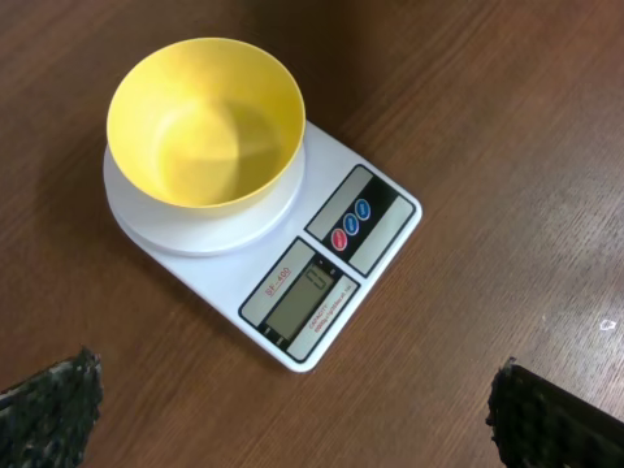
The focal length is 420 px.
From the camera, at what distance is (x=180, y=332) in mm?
294

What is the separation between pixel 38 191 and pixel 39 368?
0.445ft

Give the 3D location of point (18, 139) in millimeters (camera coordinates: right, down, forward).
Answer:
(-242, -78, 339)

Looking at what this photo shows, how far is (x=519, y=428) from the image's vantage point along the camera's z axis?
0.089 m

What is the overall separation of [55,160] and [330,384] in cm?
27.7

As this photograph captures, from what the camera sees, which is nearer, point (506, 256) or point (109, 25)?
point (506, 256)

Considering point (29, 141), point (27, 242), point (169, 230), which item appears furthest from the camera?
point (29, 141)

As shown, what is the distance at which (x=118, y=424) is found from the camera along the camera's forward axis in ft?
0.896

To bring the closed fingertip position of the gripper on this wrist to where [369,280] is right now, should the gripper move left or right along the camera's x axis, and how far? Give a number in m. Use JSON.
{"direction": "right", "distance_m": 0.043}

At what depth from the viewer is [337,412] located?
0.923 ft

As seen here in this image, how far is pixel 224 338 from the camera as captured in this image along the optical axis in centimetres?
29.4

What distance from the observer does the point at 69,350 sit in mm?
287

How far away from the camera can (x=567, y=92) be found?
0.373 meters

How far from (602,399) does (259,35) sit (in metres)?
0.395

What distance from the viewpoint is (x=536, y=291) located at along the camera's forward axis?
31.3 centimetres

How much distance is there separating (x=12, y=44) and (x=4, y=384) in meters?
0.294

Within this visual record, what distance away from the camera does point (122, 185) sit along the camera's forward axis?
0.947 feet

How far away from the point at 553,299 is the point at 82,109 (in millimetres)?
403

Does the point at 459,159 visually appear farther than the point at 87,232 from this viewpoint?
Yes

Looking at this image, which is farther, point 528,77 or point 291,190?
point 528,77

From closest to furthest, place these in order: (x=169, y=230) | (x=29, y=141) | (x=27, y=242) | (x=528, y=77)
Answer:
1. (x=169, y=230)
2. (x=27, y=242)
3. (x=29, y=141)
4. (x=528, y=77)

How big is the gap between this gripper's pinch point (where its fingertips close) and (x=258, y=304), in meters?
0.189

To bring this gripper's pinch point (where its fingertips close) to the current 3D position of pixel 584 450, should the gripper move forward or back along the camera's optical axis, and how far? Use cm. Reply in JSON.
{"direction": "back", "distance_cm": 2.5}

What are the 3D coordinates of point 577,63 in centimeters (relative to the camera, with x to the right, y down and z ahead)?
(24.0, -15.5, 38.4)

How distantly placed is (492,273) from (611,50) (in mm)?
255

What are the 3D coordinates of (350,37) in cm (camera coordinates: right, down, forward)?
(3.5, -17.9, 38.4)

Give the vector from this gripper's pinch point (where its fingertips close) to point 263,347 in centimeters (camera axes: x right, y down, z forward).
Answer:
(-2.9, 4.1, 18.1)
